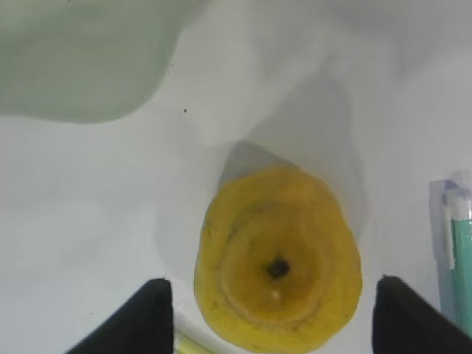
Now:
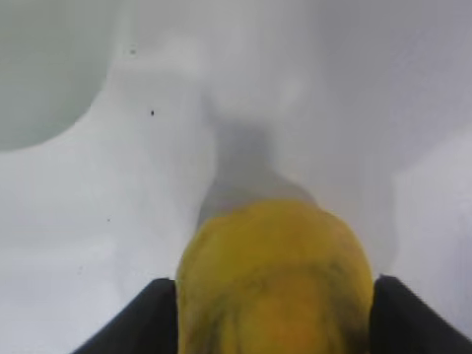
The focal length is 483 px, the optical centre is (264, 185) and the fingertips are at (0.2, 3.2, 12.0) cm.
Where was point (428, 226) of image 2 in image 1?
[391, 191]
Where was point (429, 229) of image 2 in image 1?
[392, 193]
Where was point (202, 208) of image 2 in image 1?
[219, 178]
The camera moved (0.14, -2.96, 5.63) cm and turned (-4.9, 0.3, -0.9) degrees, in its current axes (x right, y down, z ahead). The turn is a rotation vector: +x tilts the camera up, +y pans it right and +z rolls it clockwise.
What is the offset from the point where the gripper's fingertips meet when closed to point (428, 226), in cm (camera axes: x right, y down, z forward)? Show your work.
Same point in image 1: (391, 191)
Lens distortion: small
Corrected for the turn = (391, 191) rotated by (4.9, -0.3, 0.9) degrees = (389, 152)
Disparity in y = 152 - 226 = -74 px
Pixels from centre = 152 - 185 = -33 px
Depth = (focal length · move down - pixels from centre · move ahead) / disparity = (483 · (-2.96) - (-33) · 5.63) / (-74) = (-1429.68 - (-185.79)) / (-74) = -1243.89 / (-74) = 16.8 cm
Right of the camera = (x - centre x) · depth / focal length = (428 - 264) · 16.8 / 483 = 5.7 cm
Down from the camera = (y - centre y) · depth / focal length = (226 - 185) · 16.8 / 483 = 1.4 cm
Offset = (right, down, depth) - fingertips = (5.7, 1.4, 16.8) - (0.2, 3.2, 12.0) = (5.5, -1.8, 4.8) cm
Between the fingers? no
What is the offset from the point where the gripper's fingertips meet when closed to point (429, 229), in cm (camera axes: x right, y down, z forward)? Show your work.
Same point in image 1: (392, 193)
Lens distortion: small
Corrected for the turn = (392, 193) rotated by (4.9, -0.3, 0.9) degrees = (390, 154)
Disparity in y = 154 - 229 = -75 px
Pixels from centre = 154 - 185 = -31 px
Depth = (focal length · move down - pixels from centre · move ahead) / disparity = (483 · (-2.96) - (-31) · 5.63) / (-75) = (-1429.68 - (-174.53)) / (-75) = -1255.15 / (-75) = 16.7 cm
Right of the camera = (x - centre x) · depth / focal length = (429 - 264) · 16.7 / 483 = 5.7 cm
Down from the camera = (y - centre y) · depth / focal length = (229 - 185) · 16.7 / 483 = 1.5 cm
Offset = (right, down, depth) - fingertips = (5.7, 1.5, 16.7) - (0.2, 3.2, 12.0) = (5.5, -1.7, 4.7) cm
Between the fingers? no
